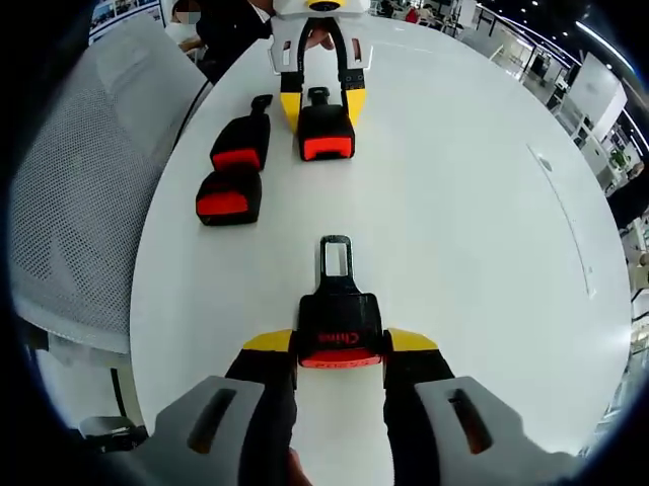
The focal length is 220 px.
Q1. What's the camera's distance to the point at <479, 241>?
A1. It's about 16.7 cm away.

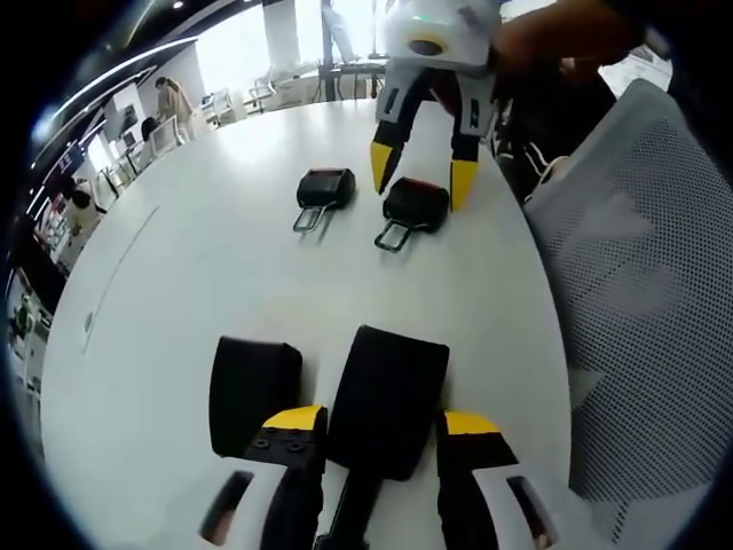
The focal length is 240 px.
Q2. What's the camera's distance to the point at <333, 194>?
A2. It's about 19.7 cm away.

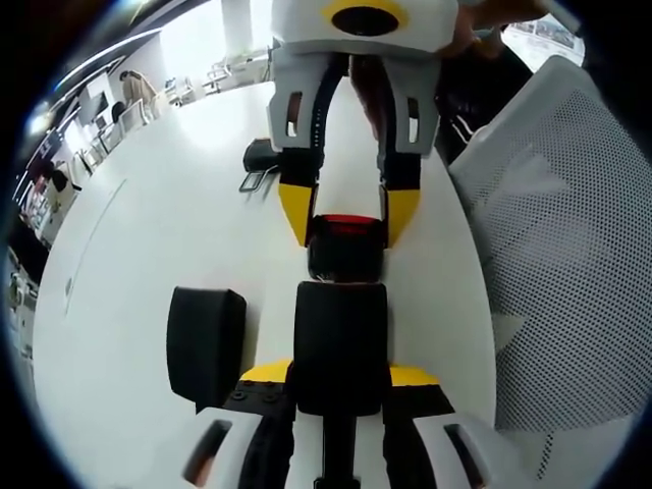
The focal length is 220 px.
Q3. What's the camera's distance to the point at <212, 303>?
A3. It's about 10.8 cm away.

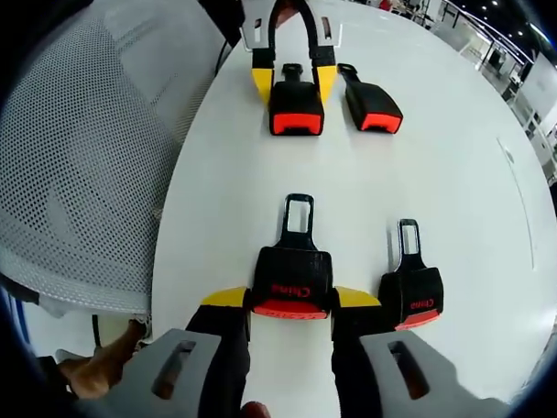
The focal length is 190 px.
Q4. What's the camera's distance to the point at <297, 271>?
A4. It's about 12.0 cm away.

